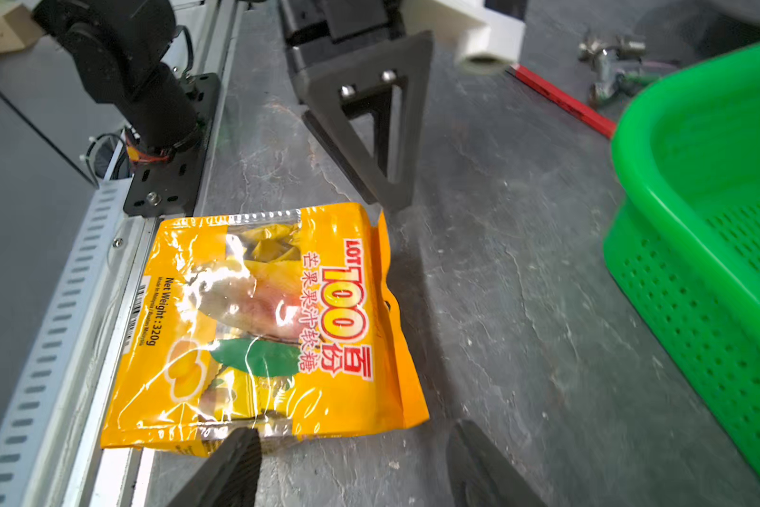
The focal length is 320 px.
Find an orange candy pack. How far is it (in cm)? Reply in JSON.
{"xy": [267, 341], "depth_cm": 18.1}
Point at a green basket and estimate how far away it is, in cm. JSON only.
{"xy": [710, 242], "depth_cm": 13.2}
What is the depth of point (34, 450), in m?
0.230
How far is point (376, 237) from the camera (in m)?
0.214
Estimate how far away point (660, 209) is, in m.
0.144
